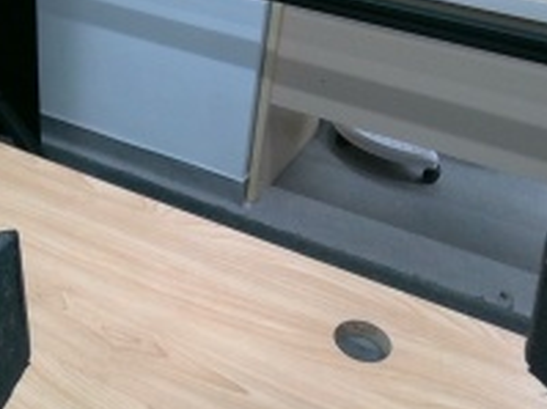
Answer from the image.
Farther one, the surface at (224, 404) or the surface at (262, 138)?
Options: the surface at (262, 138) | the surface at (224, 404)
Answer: the surface at (262, 138)
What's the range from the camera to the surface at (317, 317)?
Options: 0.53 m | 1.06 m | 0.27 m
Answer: 0.53 m
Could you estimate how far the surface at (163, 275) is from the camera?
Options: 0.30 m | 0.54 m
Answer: 0.54 m
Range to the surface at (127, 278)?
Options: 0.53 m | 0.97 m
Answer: 0.53 m
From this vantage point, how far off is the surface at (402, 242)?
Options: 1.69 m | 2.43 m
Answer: 1.69 m
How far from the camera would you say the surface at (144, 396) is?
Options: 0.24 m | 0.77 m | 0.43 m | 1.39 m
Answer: 0.43 m
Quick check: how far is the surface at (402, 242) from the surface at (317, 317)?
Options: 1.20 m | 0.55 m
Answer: 1.20 m
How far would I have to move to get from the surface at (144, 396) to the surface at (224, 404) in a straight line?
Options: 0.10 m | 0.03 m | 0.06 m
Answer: 0.06 m
